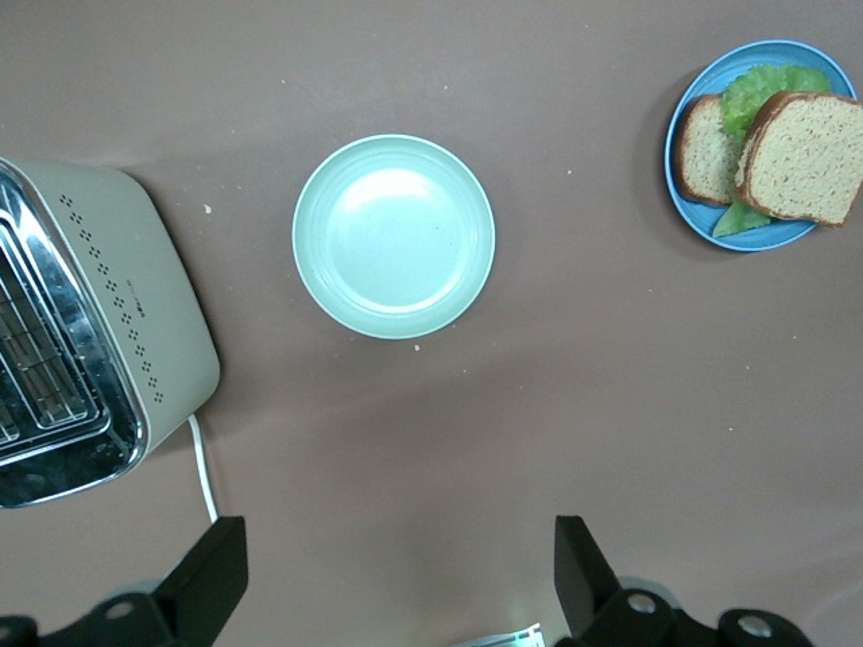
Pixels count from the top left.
<question>Tell me the along-axis distance from the gripper's tips to the toaster @ column 109, row 360.</question>
<answer>About 8.2 in.</answer>
<question>How far left or right should I steer the arm to line up with the toaster @ column 109, row 360?</question>
<answer>Left 8.8 in.</answer>
<question>From the camera's perspective on the wrist, up or down to point at the toaster @ column 109, row 360?</question>
<answer>Up.</answer>
